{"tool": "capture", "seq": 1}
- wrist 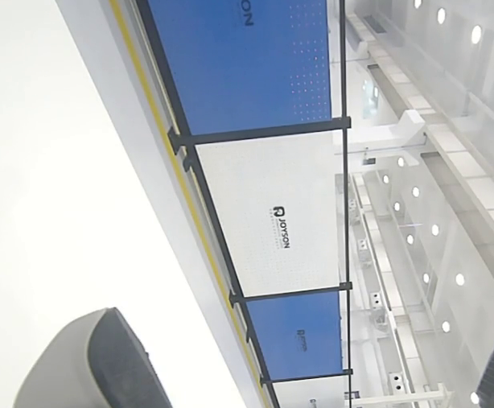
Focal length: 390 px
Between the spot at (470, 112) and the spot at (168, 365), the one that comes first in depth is the spot at (168, 365).
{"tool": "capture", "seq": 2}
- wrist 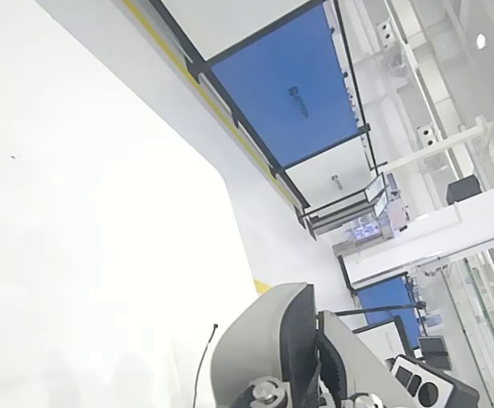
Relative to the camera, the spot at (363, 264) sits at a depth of 4.49 metres.
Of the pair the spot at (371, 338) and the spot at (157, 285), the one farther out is the spot at (371, 338).
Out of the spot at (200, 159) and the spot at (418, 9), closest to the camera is the spot at (200, 159).
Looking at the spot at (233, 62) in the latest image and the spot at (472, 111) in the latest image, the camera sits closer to the spot at (233, 62) in the latest image.
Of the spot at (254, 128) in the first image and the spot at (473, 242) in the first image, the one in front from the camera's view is the spot at (254, 128) in the first image.
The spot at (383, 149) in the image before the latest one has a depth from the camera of 6.29 metres.
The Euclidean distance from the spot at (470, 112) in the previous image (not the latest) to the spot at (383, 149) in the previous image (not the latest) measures 1.39 metres.
